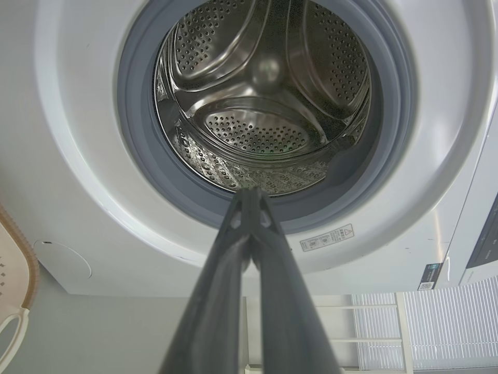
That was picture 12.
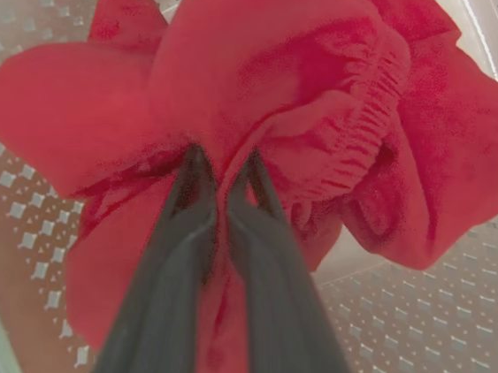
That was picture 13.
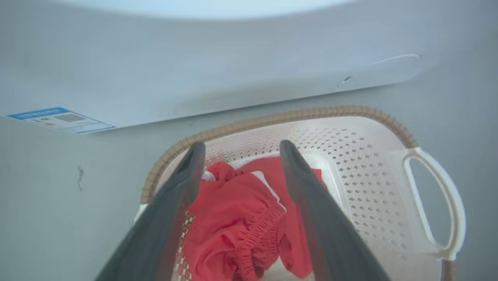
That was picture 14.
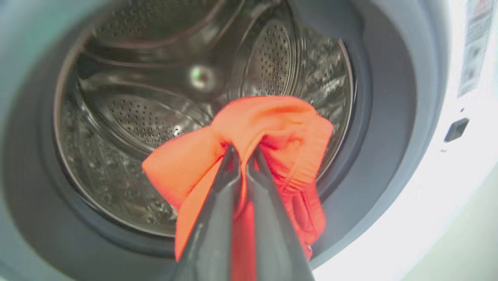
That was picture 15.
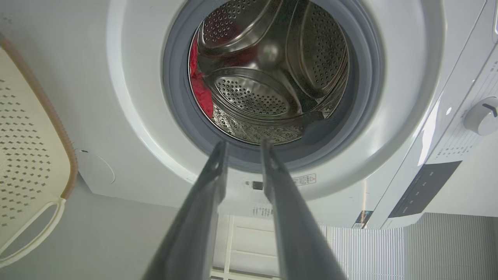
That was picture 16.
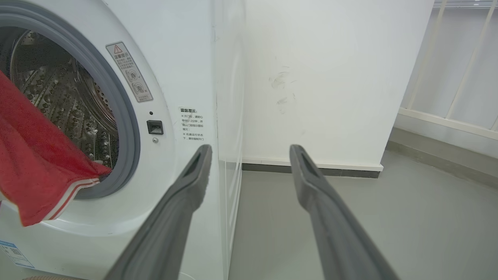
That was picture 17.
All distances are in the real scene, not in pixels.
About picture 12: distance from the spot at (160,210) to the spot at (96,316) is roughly 451 mm
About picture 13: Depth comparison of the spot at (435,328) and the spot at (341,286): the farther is the spot at (341,286).
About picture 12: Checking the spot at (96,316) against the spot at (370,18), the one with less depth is the spot at (370,18).
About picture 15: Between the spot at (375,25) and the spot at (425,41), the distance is 36 mm.
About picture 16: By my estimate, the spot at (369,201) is 389 mm from the camera.
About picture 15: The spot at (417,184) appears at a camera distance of 200 mm.
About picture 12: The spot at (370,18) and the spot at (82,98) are 332 mm apart.
